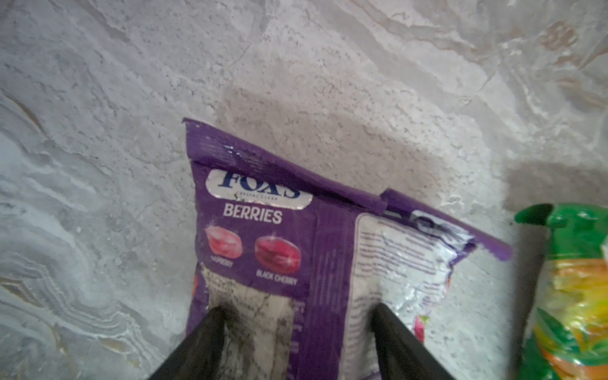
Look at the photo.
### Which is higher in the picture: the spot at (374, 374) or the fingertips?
the fingertips

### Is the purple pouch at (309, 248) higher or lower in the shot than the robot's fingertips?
higher

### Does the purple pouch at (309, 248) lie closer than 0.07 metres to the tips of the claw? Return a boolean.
true

